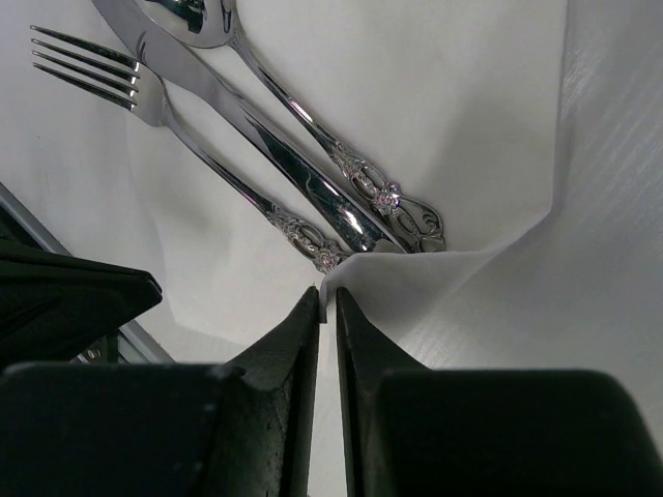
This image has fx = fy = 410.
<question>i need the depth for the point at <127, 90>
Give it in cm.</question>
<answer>19.6 cm</answer>
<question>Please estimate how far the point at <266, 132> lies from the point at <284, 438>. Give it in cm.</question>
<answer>12.5 cm</answer>
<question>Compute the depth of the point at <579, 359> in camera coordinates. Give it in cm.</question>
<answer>12.1 cm</answer>
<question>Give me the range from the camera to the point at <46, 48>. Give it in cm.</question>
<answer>23.1 cm</answer>
